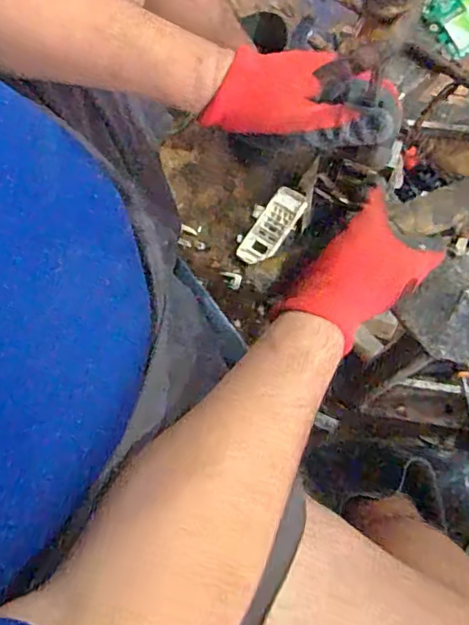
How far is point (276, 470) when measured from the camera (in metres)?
0.30

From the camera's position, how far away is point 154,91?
358mm

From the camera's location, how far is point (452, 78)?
19.32 inches

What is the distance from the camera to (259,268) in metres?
0.43

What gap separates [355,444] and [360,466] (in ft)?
0.11

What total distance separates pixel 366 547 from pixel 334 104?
30.3 cm

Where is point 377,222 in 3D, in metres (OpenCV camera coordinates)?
(0.109, -0.072, 0.396)

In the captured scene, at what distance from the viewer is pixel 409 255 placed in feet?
1.31

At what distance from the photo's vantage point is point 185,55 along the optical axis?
339mm

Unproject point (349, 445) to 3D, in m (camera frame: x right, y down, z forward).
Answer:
(0.163, 0.178, 0.774)

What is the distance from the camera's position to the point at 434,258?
0.41 meters

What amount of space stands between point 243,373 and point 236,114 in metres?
0.18

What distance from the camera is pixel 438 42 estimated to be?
1.637 ft

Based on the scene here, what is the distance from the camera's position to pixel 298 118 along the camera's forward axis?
1.147ft

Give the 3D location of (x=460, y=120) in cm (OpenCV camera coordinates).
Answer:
(22.6, -19.5, 50.9)
